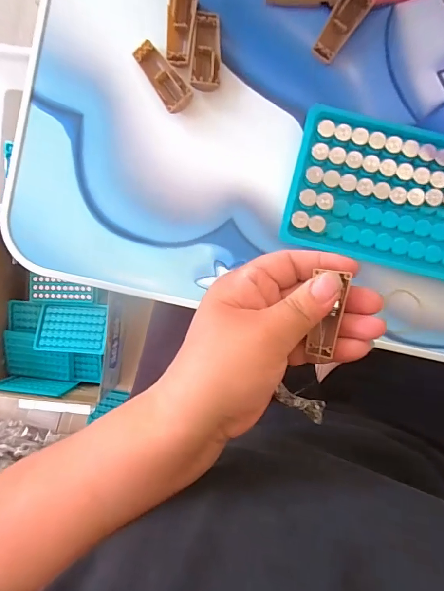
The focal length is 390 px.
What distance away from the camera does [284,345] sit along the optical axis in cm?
19.7

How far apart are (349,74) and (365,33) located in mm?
30

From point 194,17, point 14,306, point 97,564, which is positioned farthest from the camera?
point 14,306

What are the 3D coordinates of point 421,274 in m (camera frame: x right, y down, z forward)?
(0.140, -0.015, 0.271)

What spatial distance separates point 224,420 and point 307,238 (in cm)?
13.8

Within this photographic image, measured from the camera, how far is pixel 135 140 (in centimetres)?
27.1

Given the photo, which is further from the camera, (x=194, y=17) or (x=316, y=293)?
(x=194, y=17)

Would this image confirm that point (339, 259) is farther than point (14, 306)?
No

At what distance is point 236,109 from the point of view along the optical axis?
0.901 ft

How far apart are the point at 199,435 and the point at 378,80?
0.26 metres

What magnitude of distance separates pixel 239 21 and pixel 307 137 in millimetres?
97

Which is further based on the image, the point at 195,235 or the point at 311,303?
the point at 195,235

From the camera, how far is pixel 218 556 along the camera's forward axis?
0.17 meters

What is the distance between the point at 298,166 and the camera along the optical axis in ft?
0.86

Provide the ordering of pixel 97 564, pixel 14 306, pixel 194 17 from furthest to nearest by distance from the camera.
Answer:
pixel 14 306, pixel 194 17, pixel 97 564

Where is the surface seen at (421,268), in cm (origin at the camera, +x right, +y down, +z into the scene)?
(13.8, -1.9, 26.7)

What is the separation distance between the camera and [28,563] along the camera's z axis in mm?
197

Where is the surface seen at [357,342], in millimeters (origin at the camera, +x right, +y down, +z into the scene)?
(77, 27, 220)

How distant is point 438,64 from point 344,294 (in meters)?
0.19

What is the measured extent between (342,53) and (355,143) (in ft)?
0.22

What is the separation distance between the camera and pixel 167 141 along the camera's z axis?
272mm

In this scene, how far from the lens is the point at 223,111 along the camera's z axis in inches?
10.81

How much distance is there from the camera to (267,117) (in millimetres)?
273
